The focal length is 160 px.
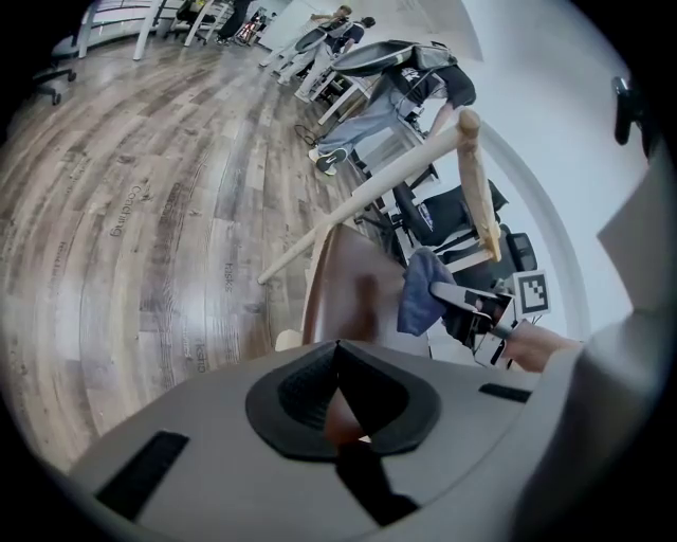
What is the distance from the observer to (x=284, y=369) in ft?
0.23

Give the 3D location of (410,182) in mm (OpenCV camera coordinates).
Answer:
(660, -753, 1256)

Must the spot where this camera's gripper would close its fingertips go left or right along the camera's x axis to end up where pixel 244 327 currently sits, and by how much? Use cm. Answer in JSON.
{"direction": "left", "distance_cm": 30.6}

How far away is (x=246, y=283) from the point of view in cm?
51.6

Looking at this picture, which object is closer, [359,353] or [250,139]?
[359,353]

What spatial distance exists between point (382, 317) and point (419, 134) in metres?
1.47

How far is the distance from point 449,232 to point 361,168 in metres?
1.50

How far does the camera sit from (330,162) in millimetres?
1085

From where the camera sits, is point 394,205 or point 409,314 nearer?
point 409,314

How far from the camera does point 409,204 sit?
998 millimetres

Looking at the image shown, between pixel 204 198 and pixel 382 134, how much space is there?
208.0 cm

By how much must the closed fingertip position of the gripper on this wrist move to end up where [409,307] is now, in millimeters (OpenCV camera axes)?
(107, 11, 125)

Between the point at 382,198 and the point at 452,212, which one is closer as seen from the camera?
the point at 452,212

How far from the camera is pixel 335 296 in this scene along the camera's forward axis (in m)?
0.21

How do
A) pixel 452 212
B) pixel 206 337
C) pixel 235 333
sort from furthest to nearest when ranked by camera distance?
1. pixel 452 212
2. pixel 235 333
3. pixel 206 337

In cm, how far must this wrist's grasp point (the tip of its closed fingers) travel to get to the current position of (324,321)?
7.6

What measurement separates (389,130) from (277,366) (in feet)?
7.71

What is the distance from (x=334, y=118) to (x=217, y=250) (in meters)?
3.37

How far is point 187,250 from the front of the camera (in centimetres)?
40.2

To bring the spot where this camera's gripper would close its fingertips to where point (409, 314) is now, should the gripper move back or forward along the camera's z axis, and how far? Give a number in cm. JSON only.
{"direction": "forward", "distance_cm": 12.1}

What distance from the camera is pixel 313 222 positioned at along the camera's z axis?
0.89 m

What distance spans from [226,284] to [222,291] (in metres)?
0.03

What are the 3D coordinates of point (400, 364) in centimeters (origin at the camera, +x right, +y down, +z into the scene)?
(3.2, 4.9, 7.0)

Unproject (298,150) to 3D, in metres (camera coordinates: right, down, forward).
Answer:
(-0.295, -0.902, 1.066)

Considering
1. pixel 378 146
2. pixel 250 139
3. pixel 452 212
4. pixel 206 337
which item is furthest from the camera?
pixel 378 146

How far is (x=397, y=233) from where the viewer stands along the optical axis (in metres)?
1.50

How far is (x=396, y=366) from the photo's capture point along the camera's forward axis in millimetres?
69
